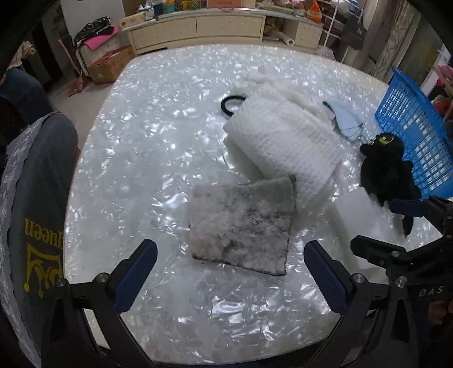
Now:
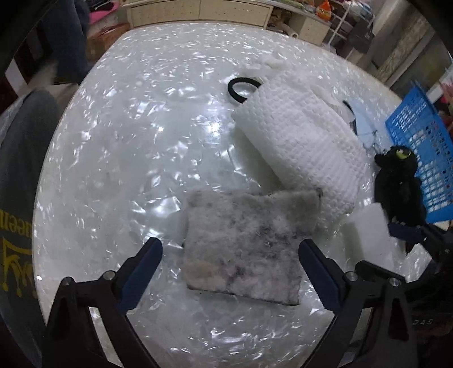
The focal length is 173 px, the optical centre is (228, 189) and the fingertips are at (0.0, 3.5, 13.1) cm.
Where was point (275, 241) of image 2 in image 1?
[260, 219]
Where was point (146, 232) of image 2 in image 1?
[162, 219]
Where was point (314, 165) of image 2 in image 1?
[288, 157]
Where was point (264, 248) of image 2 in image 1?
[252, 226]
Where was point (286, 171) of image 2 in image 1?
[265, 165]
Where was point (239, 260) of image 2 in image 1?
[232, 235]
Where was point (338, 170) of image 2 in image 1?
[310, 160]
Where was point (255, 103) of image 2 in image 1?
[239, 116]
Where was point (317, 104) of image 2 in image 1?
[291, 109]
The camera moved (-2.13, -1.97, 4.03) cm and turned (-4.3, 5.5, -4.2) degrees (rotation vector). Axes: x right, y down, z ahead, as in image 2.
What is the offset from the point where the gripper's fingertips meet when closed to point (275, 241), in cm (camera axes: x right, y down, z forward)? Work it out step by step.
Same point in image 1: (260, 219)
Lens distortion: small
Without the rotation = (260, 219) rotated by (4.3, -5.5, 4.2) degrees = (241, 207)
Shift in x = 241 - 275 = -34 px
Pixels from centre = 241 - 228 = 13 px
Depth = (focal length * move right - pixels from centre * move ahead) / shift = (173 * (-2.13) - 13 * 4.03) / (-34) = (-368.49 - 52.39) / (-34) = -420.88 / (-34) = 12.4 cm
Right of the camera: about 3.5 cm
Down from the camera: about 3.9 cm
Offset = (right, down, depth) - fingertips = (3.5, 3.9, 12.4) - (0.0, 3.5, 13.1) = (3.5, 0.4, -0.7) cm
If I closed now, would that point be between the fingertips? maybe
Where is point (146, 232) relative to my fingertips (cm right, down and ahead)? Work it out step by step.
Same point in image 1: (162, 219)
Lens distortion: large, but it has little effect on this depth
Without the rotation = (162, 219) rotated by (4.3, -5.5, 4.2) degrees = (141, 201)
Shift in y = 201 - 232 = -31 px
Pixels from centre = 201 - 189 = 12 px
Depth = (focal length * move down - pixels from centre * move ahead) / shift = (173 * (-1.97) - 12 * 4.03) / (-31) = (-340.81 - 48.36) / (-31) = -389.17 / (-31) = 12.6 cm
Right of the camera: about -6.7 cm
Down from the camera: about 3.5 cm
Offset = (right, down, depth) - fingertips = (-6.7, 3.5, 12.6) - (0.0, 3.5, 13.1) = (-6.7, 0.0, -0.5) cm
If I closed now, would that point be between the fingertips? no
